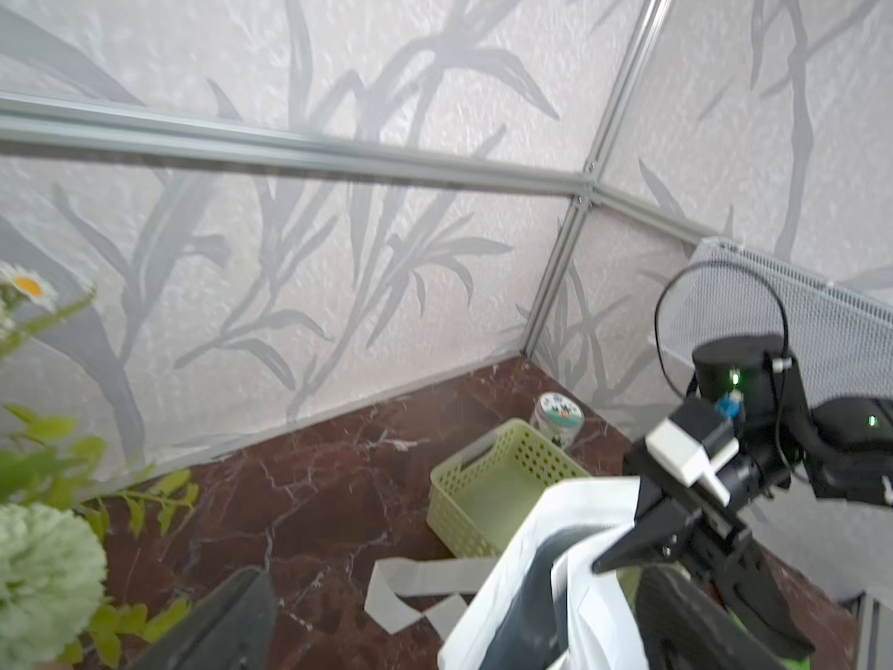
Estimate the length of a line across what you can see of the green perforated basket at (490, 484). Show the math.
Physical size ≈ 22.2 cm
Edge pixels: (439, 536), (548, 440)
Size in the image = √((548 - 439)² + (536 - 440)²) = 145 px
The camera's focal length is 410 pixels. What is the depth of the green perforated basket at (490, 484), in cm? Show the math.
Depth = focal length · physical size / size in the image = 410 · 22.2 / 145 = 62.8 cm
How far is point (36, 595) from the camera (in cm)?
16.2
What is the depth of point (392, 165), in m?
0.523
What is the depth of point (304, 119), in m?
0.464
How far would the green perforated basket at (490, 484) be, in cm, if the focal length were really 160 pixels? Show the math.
Depth = focal length · physical size / size in the image = 160 · 22.2 / 145 = 24.5 cm
